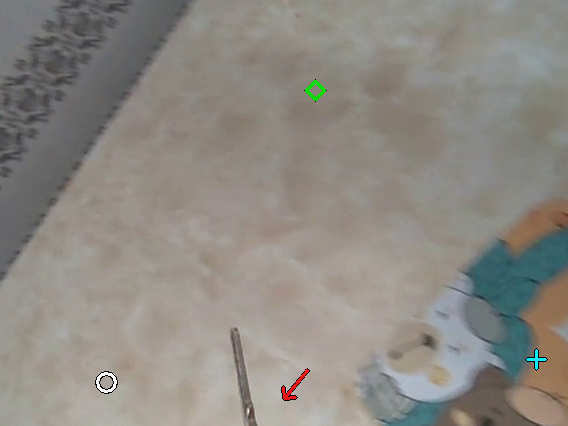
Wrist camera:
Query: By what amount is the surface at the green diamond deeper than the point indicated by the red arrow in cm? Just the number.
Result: 14.1
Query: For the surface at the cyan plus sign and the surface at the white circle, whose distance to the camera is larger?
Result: surface at the white circle
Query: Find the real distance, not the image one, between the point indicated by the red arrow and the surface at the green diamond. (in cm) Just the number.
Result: 27.1
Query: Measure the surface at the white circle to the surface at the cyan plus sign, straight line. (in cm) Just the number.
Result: 34.5
